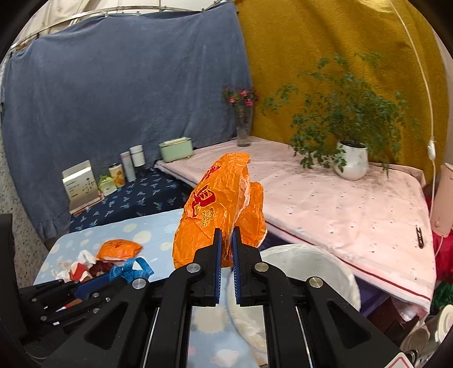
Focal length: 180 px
Which way does the green box near (x=175, y=149) need to move relative to the camera to reach the bin near (x=306, y=266), farther or closer?
closer

Which direction on screen, down or up, brings the bin near (x=306, y=266) to the flower vase?
up

Going by the image alone, is the bin near (x=306, y=266) on the right or the left of the green box near (x=175, y=149)?
right

Going by the picture alone, is the crumpled orange wrapper up or down from the green box near (x=175, y=149)? One word.
down

Imagine sliding the flower vase near (x=243, y=124) to where the potted plant near (x=351, y=158) is: how far left/right, up/down and forward/back does it go, by the camera's axes?
0.352m to the right; 0.330m down; 0.614m back

The gripper's maximum opening is 0.3m. Is the green box near (x=175, y=149) narrow enough to go between the fingers?
yes

Getting the bin near (x=306, y=266) to the crumpled orange wrapper means moving it which way on screen, right or left?
left

